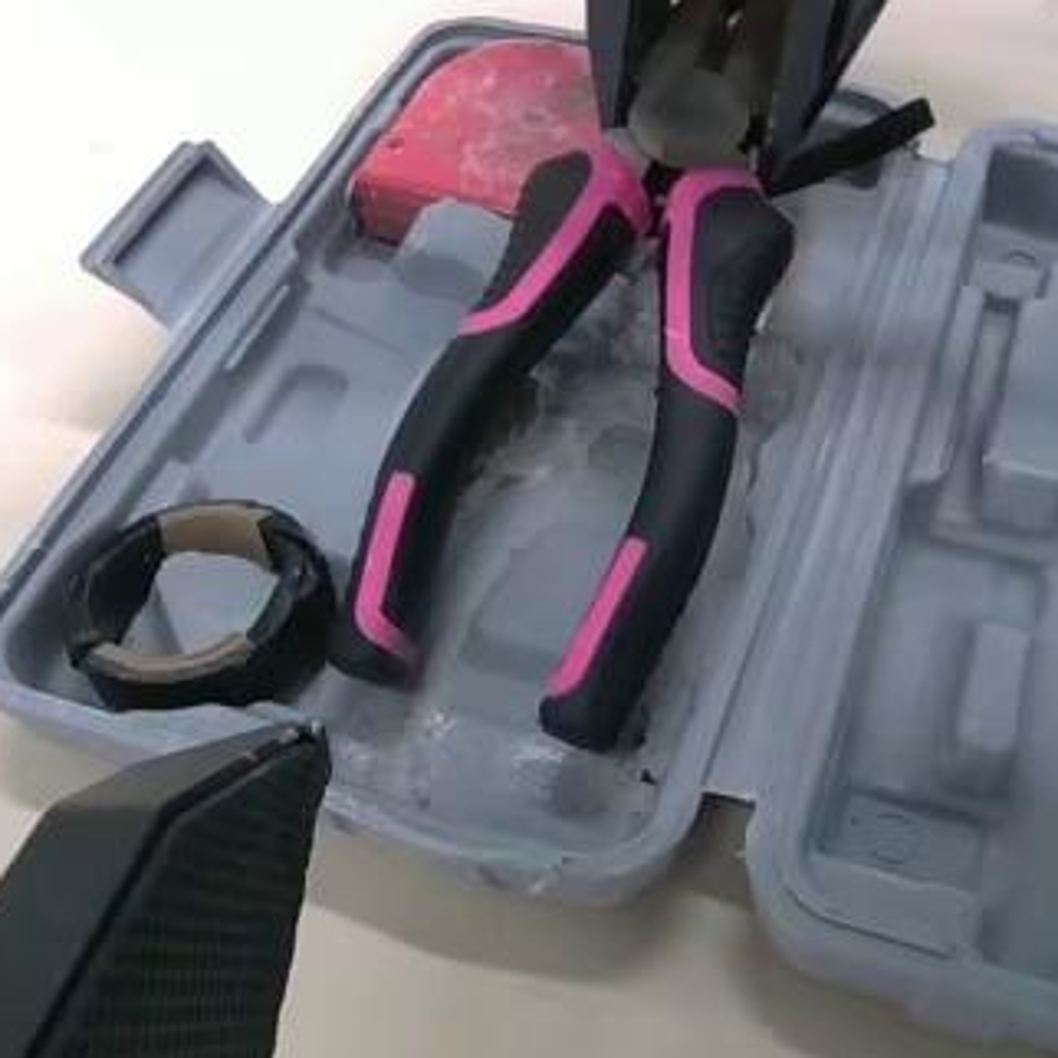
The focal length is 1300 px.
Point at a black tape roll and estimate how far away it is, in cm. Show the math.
Pixel: (248, 668)
Endpoints: (70, 604), (333, 604)
Apparent size = 333 - 70 = 263 px
Actual size ≈ 4.0 cm
Depth = focal length · actual size / apparent size = 1300 · 4.0 / 263 = 19.8 cm
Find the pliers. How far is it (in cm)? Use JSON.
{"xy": [671, 169], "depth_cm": 22.9}
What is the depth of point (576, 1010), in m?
0.190
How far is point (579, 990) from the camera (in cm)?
19.2
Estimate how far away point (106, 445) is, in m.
0.215
